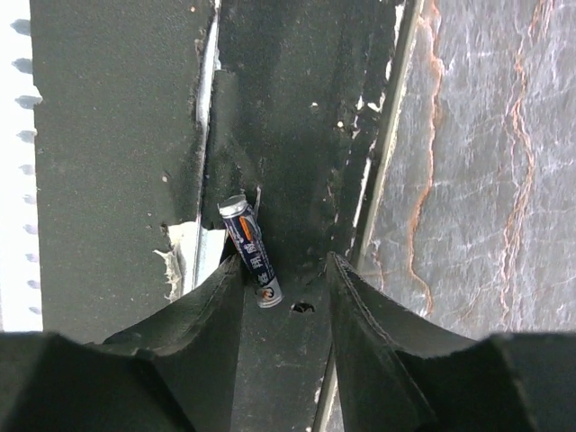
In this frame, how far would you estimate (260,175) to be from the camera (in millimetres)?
138

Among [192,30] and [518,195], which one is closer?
[192,30]

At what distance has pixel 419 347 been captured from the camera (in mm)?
64

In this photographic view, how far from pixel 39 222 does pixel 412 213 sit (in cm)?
13.5

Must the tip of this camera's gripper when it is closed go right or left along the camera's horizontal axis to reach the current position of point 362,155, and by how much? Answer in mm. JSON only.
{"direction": "right", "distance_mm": 28}

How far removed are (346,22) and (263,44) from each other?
0.028 meters

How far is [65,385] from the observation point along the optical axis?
1.41 inches

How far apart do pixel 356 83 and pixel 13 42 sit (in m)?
0.107

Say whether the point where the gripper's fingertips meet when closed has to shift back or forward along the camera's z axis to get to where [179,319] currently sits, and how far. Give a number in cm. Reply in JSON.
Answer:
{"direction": "back", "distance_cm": 6.6}

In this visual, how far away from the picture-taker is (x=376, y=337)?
0.231ft

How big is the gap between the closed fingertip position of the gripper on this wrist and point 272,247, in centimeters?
0.8

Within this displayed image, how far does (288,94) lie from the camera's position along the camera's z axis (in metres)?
0.130

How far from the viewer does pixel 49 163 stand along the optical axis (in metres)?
0.127

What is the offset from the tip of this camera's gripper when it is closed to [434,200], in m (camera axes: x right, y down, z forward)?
(0.058, -0.024, 0.001)

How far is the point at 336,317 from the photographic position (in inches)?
4.56

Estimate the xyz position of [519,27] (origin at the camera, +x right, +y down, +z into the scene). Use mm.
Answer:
(80, -65, 133)

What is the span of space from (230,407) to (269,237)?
6.0 cm

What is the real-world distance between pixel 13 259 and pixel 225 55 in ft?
0.338

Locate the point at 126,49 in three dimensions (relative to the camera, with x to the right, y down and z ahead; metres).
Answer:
(-0.050, -0.051, 0.119)

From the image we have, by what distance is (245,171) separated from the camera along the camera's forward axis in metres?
0.137

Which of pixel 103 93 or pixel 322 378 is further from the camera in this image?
pixel 322 378

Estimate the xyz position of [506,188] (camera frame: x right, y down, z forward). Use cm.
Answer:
(8.6, -1.1, 15.2)

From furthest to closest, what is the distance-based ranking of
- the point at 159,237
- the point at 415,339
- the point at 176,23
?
the point at 159,237
the point at 176,23
the point at 415,339

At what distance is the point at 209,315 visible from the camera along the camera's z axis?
8.6cm

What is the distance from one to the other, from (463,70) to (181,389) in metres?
0.134

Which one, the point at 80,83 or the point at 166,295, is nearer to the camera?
the point at 80,83

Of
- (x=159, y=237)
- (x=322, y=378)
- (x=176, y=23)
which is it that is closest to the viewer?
(x=176, y=23)
